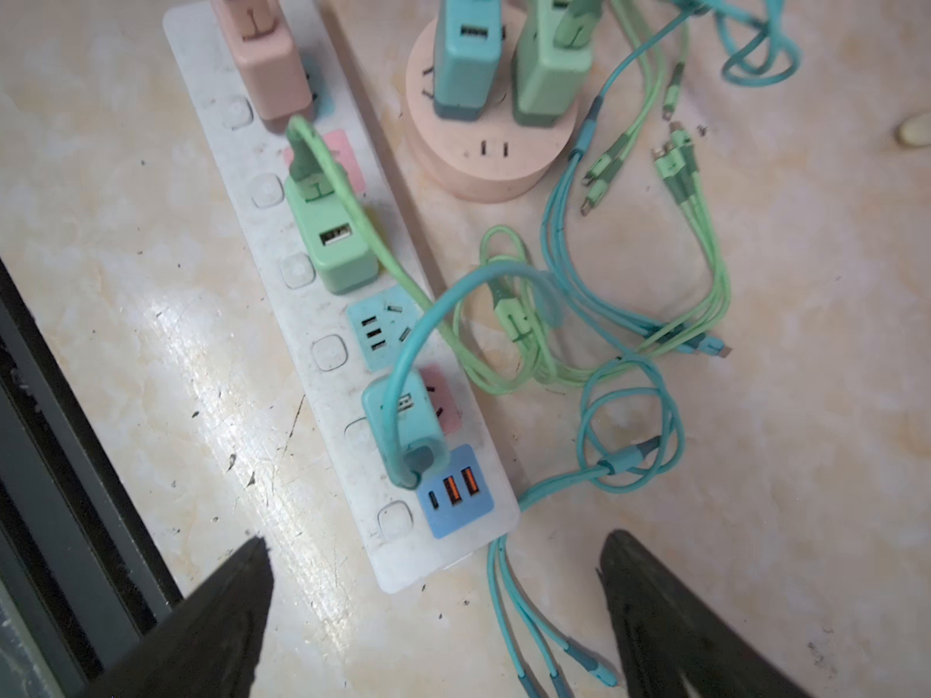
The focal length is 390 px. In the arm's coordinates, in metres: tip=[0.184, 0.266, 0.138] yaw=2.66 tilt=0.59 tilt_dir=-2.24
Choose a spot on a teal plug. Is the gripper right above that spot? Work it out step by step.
Teal plug: at (458, 93)
Going straight down, the gripper lands at: (403, 452)
Error right in the image ≈ 0.024 m
Error up in the image ≈ 0.170 m
Image right, in the arm's axes = (cos(yaw), sin(yaw)) = (cos(2.66), sin(2.66)) = (-0.886, 0.463)
Image up, in the arm's axes = (-sin(yaw), cos(yaw)) = (-0.463, -0.886)
Move = error right × image right + error up × image up = 0.024 × (-0.886, 0.463) + 0.170 × (-0.463, -0.886) = (-0.100, -0.140) m
New position = tip + move = (0.184, 0.266) + (-0.100, -0.140) = (0.084, 0.126) m
Length of the move = √((-0.100)² + (-0.140)²) = 0.172 m
Lined up (within 0.02 m)? 0.172 ≥ 0.02, so no
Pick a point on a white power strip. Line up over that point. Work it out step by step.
White power strip: at (395, 515)
Going straight down, the gripper lands at: (403, 452)
Error right in the image ≈ -0.005 m
Error up in the image ≈ -0.023 m
Image right, in the arm's axes = (cos(yaw), sin(yaw)) = (cos(2.66), sin(2.66)) = (-0.886, 0.463)
Image up, in the arm's axes = (-sin(yaw), cos(yaw)) = (-0.463, -0.886)
Move = error right × image right + error up × image up = -0.005 × (-0.886, 0.463) + (-0.023) × (-0.463, -0.886) = (0.015, 0.018) m
New position = tip + move = (0.184, 0.266) + (0.015, 0.018) = (0.199, 0.284) m
Length of the move = √(0.015² + 0.018²) = 0.023 m
Already lined up (within 0.02 m)? 0.023 ≥ 0.02, so no
